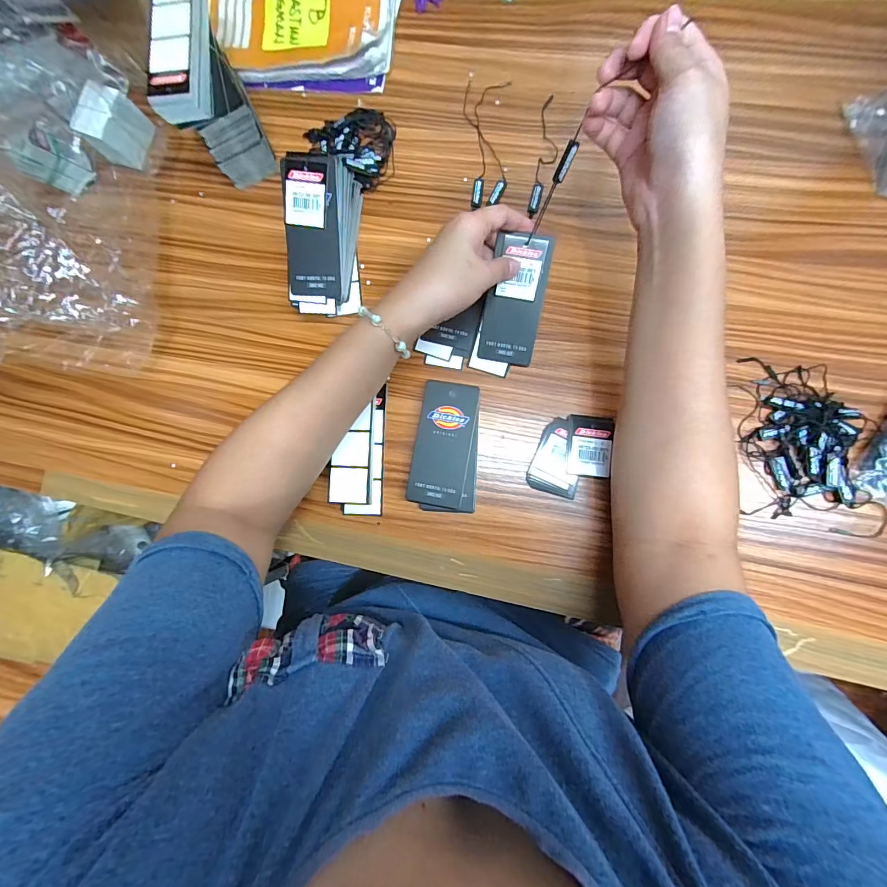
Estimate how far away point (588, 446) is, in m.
0.353
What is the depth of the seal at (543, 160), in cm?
38.9
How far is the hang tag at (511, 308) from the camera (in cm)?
36.0
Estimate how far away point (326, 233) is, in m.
0.340
